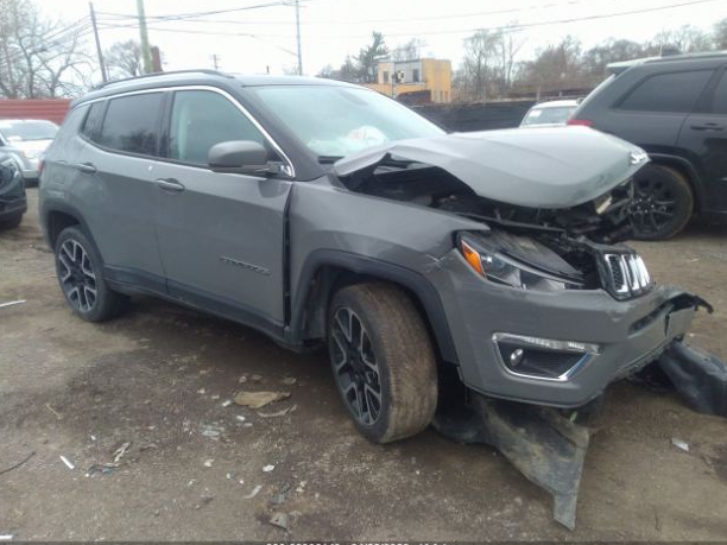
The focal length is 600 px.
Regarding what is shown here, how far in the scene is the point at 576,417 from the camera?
2.81 meters

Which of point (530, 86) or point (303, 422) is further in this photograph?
point (530, 86)

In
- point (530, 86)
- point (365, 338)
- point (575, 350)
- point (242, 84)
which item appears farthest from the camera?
point (530, 86)

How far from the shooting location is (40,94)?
47846 mm

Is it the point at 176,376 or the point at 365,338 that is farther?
the point at 176,376

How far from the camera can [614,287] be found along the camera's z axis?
2348mm

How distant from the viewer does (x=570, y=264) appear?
2.50 meters

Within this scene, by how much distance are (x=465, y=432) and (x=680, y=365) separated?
1.23m

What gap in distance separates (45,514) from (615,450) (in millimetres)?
2502

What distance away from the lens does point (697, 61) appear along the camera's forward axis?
19.5ft

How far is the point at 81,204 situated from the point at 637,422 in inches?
151

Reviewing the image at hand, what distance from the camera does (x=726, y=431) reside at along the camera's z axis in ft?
9.37

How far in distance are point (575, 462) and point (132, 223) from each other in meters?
2.98

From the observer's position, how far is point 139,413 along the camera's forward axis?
3.28 meters

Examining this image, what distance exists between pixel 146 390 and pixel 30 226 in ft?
21.8

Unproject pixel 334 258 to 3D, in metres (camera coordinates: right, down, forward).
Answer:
(-0.13, -0.06, 2.72)

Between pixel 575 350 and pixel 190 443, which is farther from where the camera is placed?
pixel 190 443

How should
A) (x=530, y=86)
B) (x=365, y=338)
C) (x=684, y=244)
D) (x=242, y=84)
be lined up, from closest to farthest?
(x=365, y=338), (x=242, y=84), (x=684, y=244), (x=530, y=86)

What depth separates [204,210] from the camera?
3.35 meters

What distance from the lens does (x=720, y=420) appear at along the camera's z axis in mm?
2944

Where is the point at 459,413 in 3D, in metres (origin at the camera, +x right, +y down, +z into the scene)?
(0.47, 0.69, 2.93)

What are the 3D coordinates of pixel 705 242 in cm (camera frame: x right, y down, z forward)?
(351, -30, 614)

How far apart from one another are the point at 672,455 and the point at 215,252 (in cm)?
250
